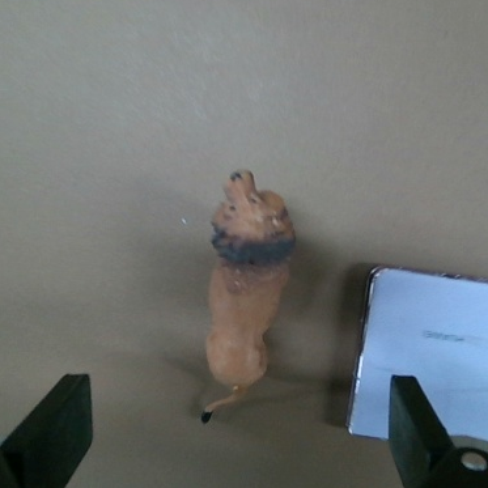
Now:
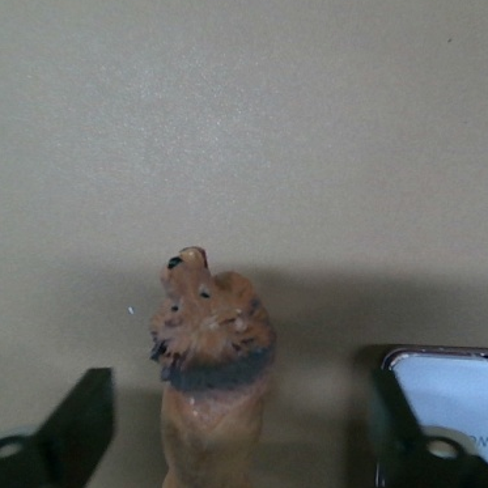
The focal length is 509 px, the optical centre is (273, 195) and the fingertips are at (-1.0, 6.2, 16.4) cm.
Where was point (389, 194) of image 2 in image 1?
[386, 150]
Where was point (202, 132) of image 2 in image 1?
[247, 91]
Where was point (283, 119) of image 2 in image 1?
[310, 86]
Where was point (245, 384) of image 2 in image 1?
[274, 264]
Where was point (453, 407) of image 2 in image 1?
[417, 309]
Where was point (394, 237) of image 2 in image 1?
[387, 183]
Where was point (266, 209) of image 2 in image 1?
[291, 154]
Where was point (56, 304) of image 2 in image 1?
[129, 211]
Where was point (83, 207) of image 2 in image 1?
[153, 140]
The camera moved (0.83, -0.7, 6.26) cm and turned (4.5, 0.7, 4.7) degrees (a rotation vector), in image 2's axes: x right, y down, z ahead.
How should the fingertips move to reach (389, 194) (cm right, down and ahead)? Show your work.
Match in image 1: (386, 150)
Lens distortion: small
Without the rotation = (386, 150) rotated by (-4.5, -0.7, -4.7) degrees = (377, 181)
Parallax in y = 181 - 194 = -13 px
Pixels from centre = 181 - 195 = -14 px
Depth = (focal length * move down - pixels from centre * move ahead) / parallax = (509 * (-0.7) - (-14) * 6.26) / (-13) = (-356.3 - (-87.64)) / (-13) = -268.66 / (-13) = 20.7 cm
Right of the camera = (x - centre x) * depth / focal length = (389 - 273) * 20.7 / 509 = 4.7 cm
Down from the camera = (y - centre y) * depth / focal length = (194 - 195) * 20.7 / 509 = 0.0 cm
From the fingertips = (right, down, depth) - fingertips = (4.7, 0.0, 20.7) - (-1.0, 6.2, 16.4) = (5.7, -6.2, 4.3) cm
Between the fingers? no
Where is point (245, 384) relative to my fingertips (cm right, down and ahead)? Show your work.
Match in image 1: (274, 264)
Lens distortion: small
Without the rotation = (274, 264) rotated by (-4.5, -0.7, -4.7) degrees = (275, 305)
Parallax in y = 305 - 384 = -79 px
Pixels from centre = 305 - 195 = 110 px
Depth = (focal length * move down - pixels from centre * move ahead) / parallax = (509 * (-0.7) - 110 * 6.26) / (-79) = (-356.3 - 688.6) / (-79) = -1044.9 / (-79) = 13.2 cm
Right of the camera = (x - centre x) * depth / focal length = (245 - 273) * 13.2 / 509 = -0.7 cm
Down from the camera = (y - centre y) * depth / focal length = (384 - 195) * 13.2 / 509 = 4.9 cm
From the fingertips = (right, down, depth) - fingertips = (-0.7, 4.9, 13.2) - (-1.0, 6.2, 16.4) = (0.3, -1.3, -3.2) cm
Between the fingers? maybe
